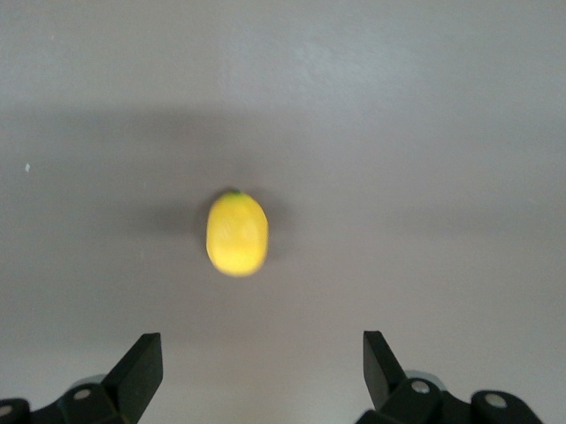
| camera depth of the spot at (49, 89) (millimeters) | 328 |
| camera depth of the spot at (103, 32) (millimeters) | 315 |
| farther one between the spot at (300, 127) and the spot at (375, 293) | spot at (375, 293) |
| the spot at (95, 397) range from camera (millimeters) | 102 |
